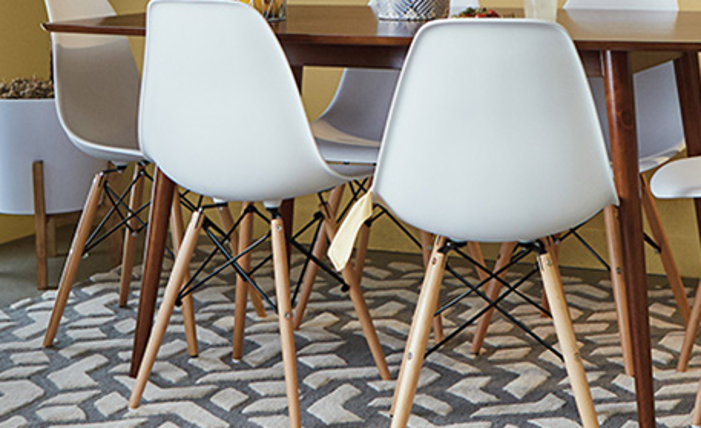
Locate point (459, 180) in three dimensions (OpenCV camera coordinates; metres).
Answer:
(0.18, -0.06, 2.41)

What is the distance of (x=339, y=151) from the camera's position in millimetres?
3311

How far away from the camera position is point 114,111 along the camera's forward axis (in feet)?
12.4

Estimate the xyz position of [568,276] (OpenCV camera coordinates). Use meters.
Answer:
(0.63, 0.18, 4.10)

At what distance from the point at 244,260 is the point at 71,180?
3.15 ft

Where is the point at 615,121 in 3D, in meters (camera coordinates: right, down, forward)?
(0.48, -0.17, 2.58)

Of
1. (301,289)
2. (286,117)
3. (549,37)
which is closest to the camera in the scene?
(549,37)

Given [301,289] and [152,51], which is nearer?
[152,51]

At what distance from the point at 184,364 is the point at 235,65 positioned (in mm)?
871

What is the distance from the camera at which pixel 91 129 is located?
362 cm

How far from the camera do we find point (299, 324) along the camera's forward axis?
3.55m

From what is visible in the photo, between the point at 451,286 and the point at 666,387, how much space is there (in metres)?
1.06

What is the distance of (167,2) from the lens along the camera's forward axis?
8.79ft

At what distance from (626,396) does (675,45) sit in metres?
0.85

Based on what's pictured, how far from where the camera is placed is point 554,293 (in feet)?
8.10

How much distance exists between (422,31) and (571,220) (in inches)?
16.8

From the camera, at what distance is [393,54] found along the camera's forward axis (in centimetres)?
277

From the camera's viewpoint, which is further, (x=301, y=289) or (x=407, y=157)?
(x=301, y=289)

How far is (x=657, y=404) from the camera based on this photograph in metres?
2.91

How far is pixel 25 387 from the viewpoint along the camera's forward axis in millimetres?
3111

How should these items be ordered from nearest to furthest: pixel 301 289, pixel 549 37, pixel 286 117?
pixel 549 37
pixel 286 117
pixel 301 289

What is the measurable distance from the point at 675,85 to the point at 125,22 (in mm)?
1385

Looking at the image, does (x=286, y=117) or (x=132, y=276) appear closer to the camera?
(x=286, y=117)
